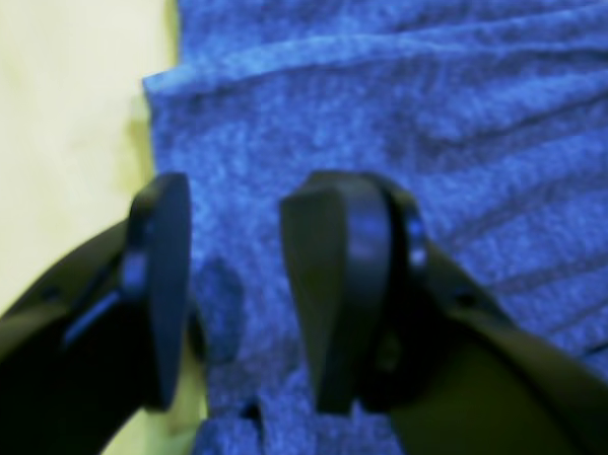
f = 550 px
Determine whether the T-shirt seen at column 475, row 130 is positioned at a distance of less than 30 cm from the camera.

yes

The T-shirt seen at column 475, row 130 and the surface at column 516, row 411: distance? Reply in plain English.

Between the T-shirt seen at column 475, row 130 and the surface at column 516, row 411, the distance is 16 cm.

What's nearer the camera in this picture, the surface at column 409, row 403 or the surface at column 97, row 70? Reply in plain English.

The nearer to the camera, of the surface at column 409, row 403 and the surface at column 97, row 70, is the surface at column 409, row 403.

the surface at column 264, row 304 vs the surface at column 516, row 411, which is further away
Reply in plain English.

Between the surface at column 264, row 304 and the surface at column 516, row 411, the more distant from the lens is the surface at column 264, row 304.

From where the camera stands, is the surface at column 167, row 154 or the surface at column 327, row 357 closer? Reply in plain English.

For the surface at column 167, row 154 versus the surface at column 327, row 357, closer to the camera is the surface at column 327, row 357.

What's the range from the camera to the surface at column 203, row 362? Reply in plain English.

The estimated depth of the surface at column 203, row 362 from the camera is 17 cm.

Let me check the distance from the surface at column 409, row 403 to the surface at column 97, row 70. Reply in plain English.

The surface at column 409, row 403 and the surface at column 97, row 70 sit about 13 cm from each other.

